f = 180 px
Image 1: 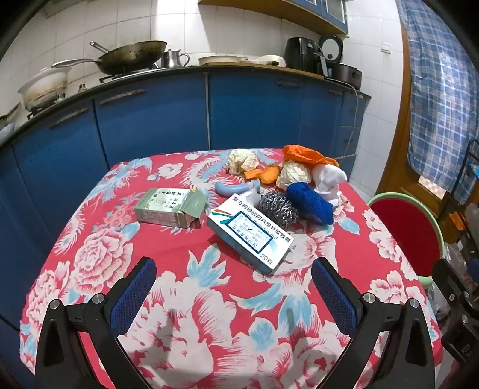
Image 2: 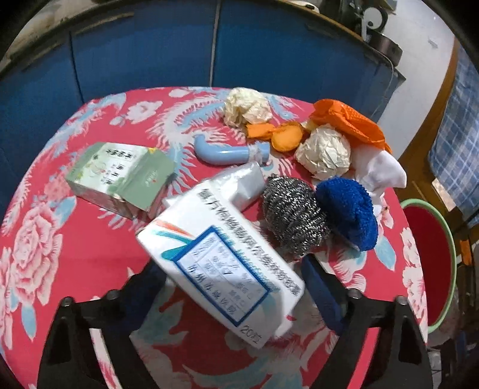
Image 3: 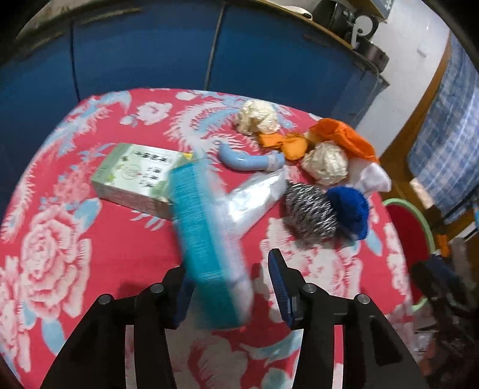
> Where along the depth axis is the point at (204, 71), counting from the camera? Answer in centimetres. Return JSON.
{"value_cm": 43.2}
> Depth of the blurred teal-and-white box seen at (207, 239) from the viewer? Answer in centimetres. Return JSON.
{"value_cm": 10.1}
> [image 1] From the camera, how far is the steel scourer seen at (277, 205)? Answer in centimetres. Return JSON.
{"value_cm": 22.4}
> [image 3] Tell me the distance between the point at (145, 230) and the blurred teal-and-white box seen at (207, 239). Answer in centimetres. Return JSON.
{"value_cm": 7.3}
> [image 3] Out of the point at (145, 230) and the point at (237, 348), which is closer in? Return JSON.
{"value": "point at (237, 348)"}
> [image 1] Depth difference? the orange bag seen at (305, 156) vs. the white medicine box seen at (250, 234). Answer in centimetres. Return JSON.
{"value_cm": 7.2}
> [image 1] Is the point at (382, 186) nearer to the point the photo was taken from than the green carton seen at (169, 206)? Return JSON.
{"value": false}
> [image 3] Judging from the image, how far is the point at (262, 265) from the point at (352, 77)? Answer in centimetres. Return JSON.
{"value_cm": 106.0}
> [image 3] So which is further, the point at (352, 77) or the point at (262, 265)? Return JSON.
{"value": "point at (352, 77)"}
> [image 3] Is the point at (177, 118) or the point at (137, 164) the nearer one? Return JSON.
{"value": "point at (137, 164)"}
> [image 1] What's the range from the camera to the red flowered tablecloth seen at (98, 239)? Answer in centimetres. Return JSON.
{"value_cm": 22.3}
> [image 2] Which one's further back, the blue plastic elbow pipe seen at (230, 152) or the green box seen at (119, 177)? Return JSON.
{"value": "blue plastic elbow pipe"}
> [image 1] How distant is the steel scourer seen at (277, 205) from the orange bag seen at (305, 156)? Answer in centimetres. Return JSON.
{"value_cm": 10.3}
